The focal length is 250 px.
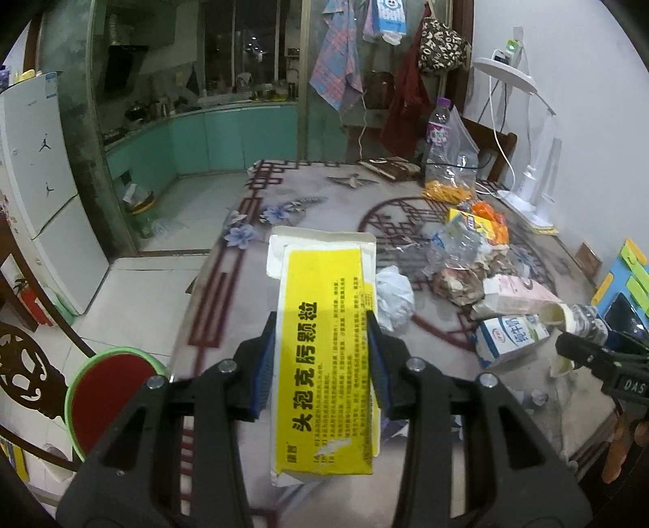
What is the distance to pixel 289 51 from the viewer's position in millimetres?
2099

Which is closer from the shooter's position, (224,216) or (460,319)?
(460,319)

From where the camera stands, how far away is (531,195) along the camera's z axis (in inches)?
22.45

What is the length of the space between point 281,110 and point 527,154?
219.2cm

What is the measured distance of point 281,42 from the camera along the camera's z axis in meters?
2.071

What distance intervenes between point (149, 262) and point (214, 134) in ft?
5.043

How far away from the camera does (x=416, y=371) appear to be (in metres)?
0.072

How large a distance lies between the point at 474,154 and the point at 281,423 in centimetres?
76.9

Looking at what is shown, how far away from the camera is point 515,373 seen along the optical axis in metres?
0.222

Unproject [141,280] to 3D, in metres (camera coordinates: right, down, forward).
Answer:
(-1.138, 0.160, 1.254)

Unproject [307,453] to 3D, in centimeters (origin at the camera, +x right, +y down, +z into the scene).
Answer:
(-0.7, 8.0, 7.7)

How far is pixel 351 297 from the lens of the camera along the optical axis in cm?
11.4

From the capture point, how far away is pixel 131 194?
1399 mm

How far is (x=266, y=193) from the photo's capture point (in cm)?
53.6

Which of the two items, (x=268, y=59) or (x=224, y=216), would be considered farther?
(x=268, y=59)

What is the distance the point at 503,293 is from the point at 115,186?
2129mm

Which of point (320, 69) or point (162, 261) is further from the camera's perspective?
point (162, 261)

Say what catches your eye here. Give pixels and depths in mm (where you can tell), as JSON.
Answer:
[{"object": "white lamp", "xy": [543, 152]}, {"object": "bottle", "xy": [438, 130], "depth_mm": 511}, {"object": "pink carton", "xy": [519, 295], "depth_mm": 244}, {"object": "red stool", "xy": [110, 390]}, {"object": "crumpled white paper ball", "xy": [394, 297], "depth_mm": 264}, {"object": "white milk carton", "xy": [507, 337], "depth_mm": 224}]
